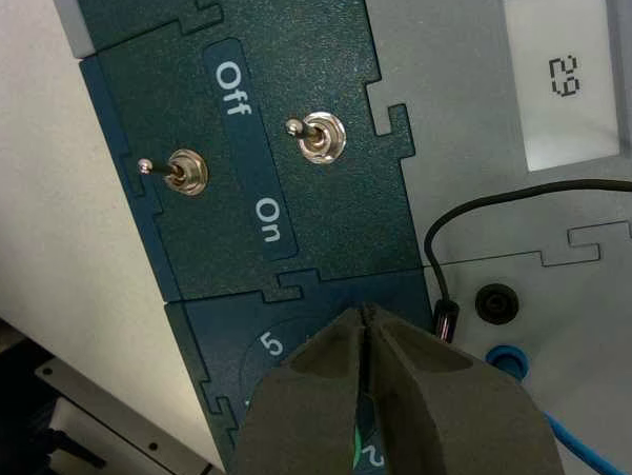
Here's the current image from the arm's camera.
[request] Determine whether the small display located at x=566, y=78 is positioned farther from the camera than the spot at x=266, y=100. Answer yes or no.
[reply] no
